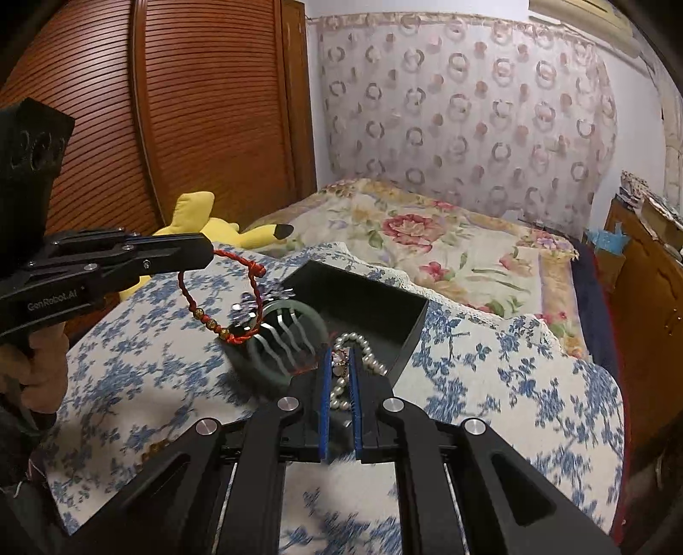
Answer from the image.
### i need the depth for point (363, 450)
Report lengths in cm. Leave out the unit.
6.6

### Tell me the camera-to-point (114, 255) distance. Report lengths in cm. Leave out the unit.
8.6

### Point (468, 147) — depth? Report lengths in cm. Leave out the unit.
150.2

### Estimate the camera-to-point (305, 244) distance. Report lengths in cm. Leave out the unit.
90.2

